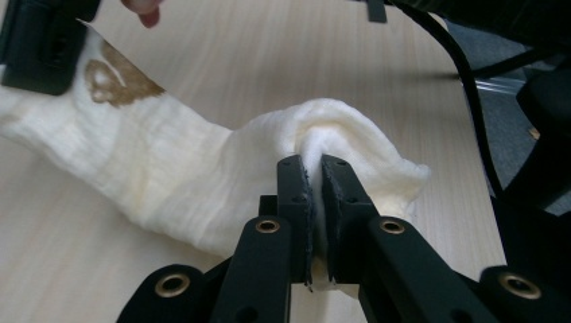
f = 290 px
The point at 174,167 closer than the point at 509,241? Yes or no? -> yes
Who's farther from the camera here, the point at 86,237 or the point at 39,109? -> the point at 86,237
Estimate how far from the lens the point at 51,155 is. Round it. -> 13 centimeters
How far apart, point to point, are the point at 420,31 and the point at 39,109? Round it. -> 36 centimeters
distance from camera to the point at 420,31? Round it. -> 34 centimeters
